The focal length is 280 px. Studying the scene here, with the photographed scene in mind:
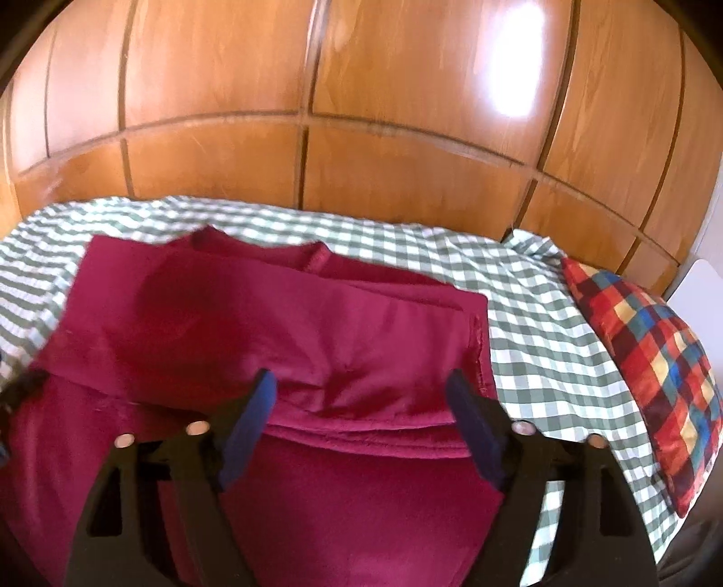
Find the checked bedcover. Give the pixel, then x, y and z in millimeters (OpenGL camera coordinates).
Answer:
[542, 316], at (228, -18, -298)

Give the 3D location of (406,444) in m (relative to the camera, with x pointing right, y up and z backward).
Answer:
(0.027, -0.085, -0.150)

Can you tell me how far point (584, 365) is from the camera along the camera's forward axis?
9.85 inches

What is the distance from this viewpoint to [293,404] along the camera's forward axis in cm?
15.6

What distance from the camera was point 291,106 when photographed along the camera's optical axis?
33.8 centimetres

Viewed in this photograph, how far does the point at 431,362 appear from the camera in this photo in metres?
0.20

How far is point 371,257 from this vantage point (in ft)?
1.05

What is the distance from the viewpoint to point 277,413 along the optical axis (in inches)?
5.83

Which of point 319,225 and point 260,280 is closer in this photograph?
point 260,280

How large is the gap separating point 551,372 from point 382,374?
191 millimetres

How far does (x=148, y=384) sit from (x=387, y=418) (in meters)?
0.16

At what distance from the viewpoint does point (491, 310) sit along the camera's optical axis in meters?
0.29

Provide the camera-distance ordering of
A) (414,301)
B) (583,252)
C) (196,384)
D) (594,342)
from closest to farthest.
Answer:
(196,384), (414,301), (594,342), (583,252)

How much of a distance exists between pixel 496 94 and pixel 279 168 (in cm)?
37.1

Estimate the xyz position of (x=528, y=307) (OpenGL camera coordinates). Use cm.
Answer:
(20.8, -0.7, -30.5)

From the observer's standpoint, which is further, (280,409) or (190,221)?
(190,221)

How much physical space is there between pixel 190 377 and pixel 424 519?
0.539 ft

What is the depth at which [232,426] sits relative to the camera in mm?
73
